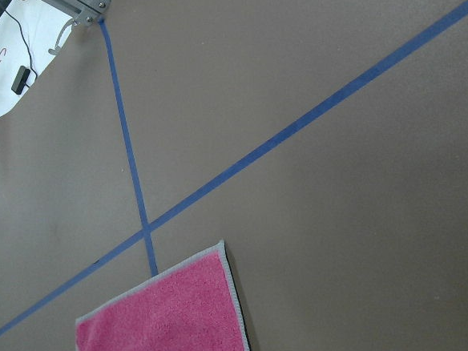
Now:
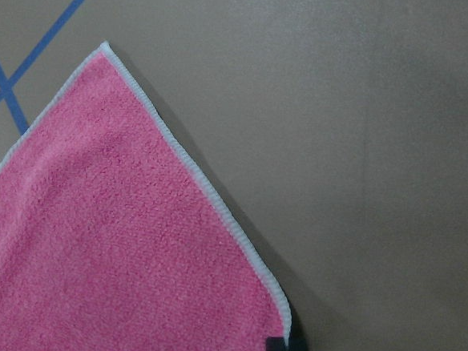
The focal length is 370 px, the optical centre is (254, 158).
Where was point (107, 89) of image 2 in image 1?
[216, 282]
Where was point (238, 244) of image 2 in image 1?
out of view
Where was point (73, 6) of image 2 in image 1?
[205, 193]
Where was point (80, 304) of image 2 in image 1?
out of view
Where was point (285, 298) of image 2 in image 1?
out of view
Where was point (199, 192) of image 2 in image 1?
out of view
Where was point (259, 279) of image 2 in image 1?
out of view
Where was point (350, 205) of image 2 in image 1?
out of view
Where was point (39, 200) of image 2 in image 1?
[158, 337]
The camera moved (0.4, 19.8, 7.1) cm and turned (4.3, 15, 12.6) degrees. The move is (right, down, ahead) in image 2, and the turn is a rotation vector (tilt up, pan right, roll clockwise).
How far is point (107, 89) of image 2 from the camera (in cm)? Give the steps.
Match in image 1: (216, 282)
Lens distortion: small
Corrected for the turn = (216, 282) rotated by (-4.3, -15, -12.6) degrees = (146, 339)
Shift in y = 339 − 89 = 250 px
Pixels from centre = 339 − 158 = 181 px
Depth = (focal length × move down − pixels from centre × move ahead) / shift = (370 × 19.8 − 181 × 7.1) / 250 = (7326 − 1285.1) / 250 = 6040.9 / 250 = 24.2 cm
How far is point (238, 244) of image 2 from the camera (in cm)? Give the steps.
Match in image 1: out of view, so can't triangulate
Estimated depth ≈ 18.3 cm
